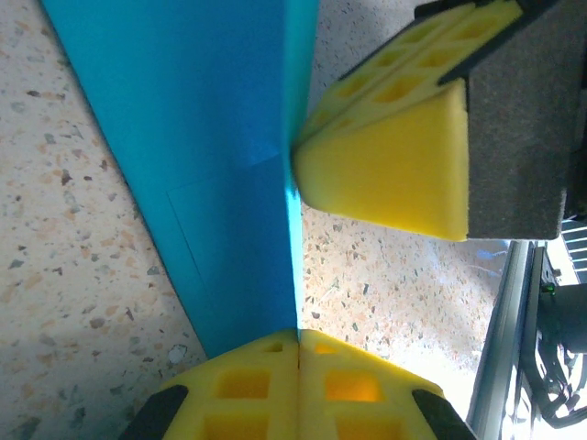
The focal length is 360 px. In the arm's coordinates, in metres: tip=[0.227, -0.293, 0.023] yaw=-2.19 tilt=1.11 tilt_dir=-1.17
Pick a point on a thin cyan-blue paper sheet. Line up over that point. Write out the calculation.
Thin cyan-blue paper sheet: pixel (194, 84)
Spot straight below the gripper: (260, 351)
Offset right in the picture: about -0.041 m
Offset up in the picture: about 0.059 m
Picture right, in the arm's axes = (cos(yaw), sin(yaw)) = (cos(-2.19), sin(-2.19)) = (-0.580, -0.814)
Picture up, in the arm's axes = (-sin(yaw), cos(yaw)) = (0.814, -0.580)
Move = offset right * picture right + offset up * picture up = -0.041 * (-0.580, -0.814) + 0.059 * (0.814, -0.580) = (0.072, -0.001) m
Goal = tip + move = (0.227, -0.293) + (0.072, -0.001) = (0.299, -0.294) m
Length of the move = sqrt(0.072^2 + (-0.001)^2) = 0.072 m
Lined up before moving (within 0.02 m)? 0.072 >= 0.02, so no
